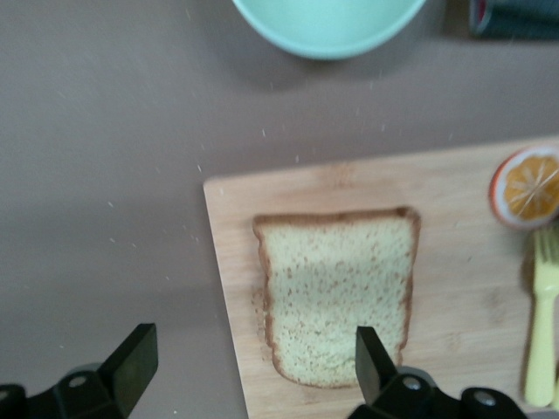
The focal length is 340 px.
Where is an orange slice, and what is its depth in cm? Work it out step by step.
Location: (525, 182)
Opposite edges: (524, 148), (524, 228)
Apparent span = 228 - 148 = 80 px
True span ≈ 5.8 cm
Distance from the camera = focal length * true span / apparent span = 340 * 5.8 / 80 = 24.6 cm
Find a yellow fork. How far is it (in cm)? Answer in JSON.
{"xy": [540, 373], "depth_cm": 27.7}
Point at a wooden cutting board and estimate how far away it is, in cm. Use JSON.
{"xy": [472, 300], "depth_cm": 26.6}
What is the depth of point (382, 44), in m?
0.230
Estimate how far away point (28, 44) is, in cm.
23.4
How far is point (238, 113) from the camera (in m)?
0.243
